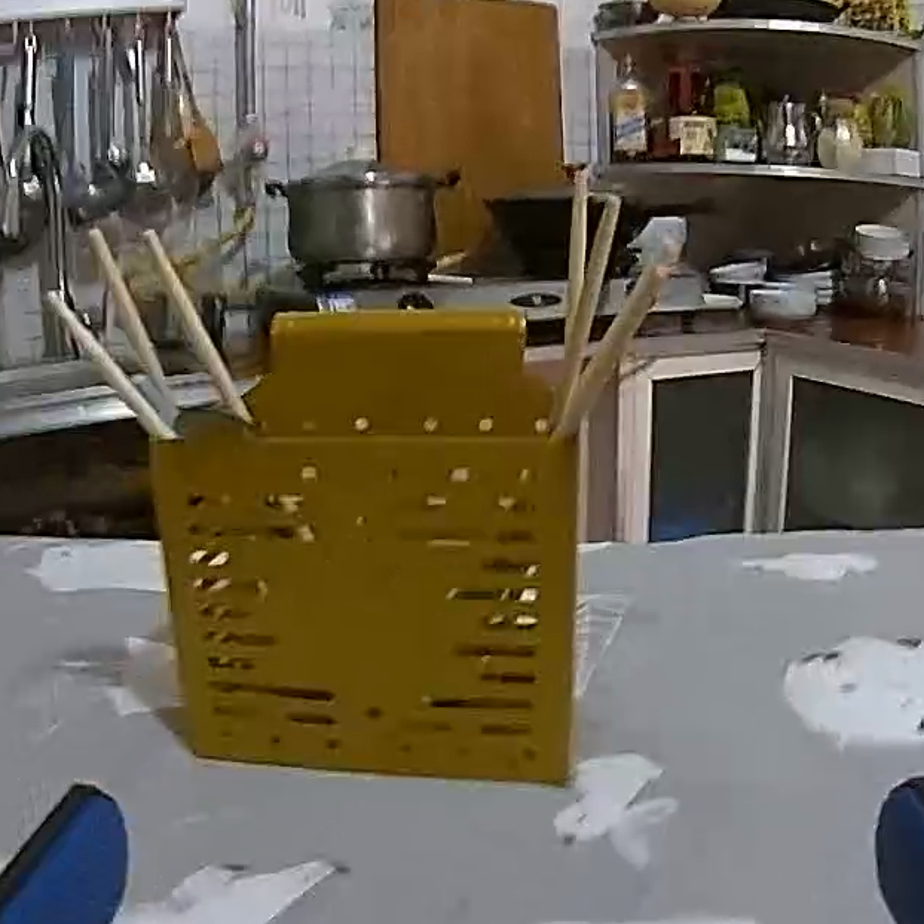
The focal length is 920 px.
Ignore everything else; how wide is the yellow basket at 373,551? 5.9 inches.
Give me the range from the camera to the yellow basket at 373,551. 12.3 inches.
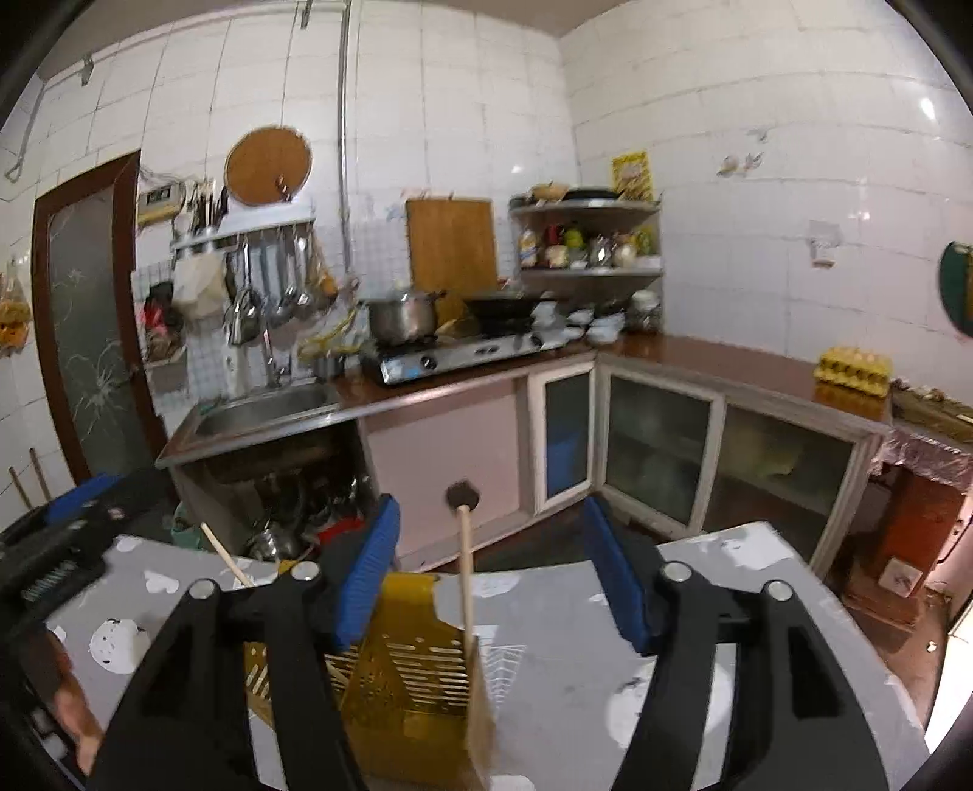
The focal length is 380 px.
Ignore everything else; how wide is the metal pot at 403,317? 9.0 inches.
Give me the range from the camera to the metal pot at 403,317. 46.6 inches.
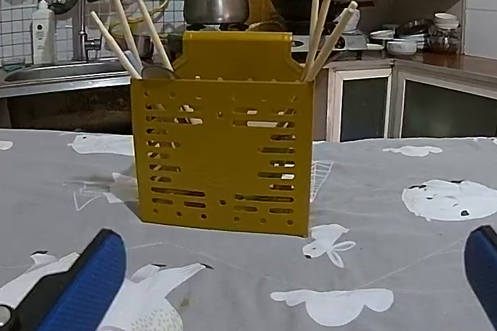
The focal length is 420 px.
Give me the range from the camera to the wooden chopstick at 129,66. 12.6 inches.
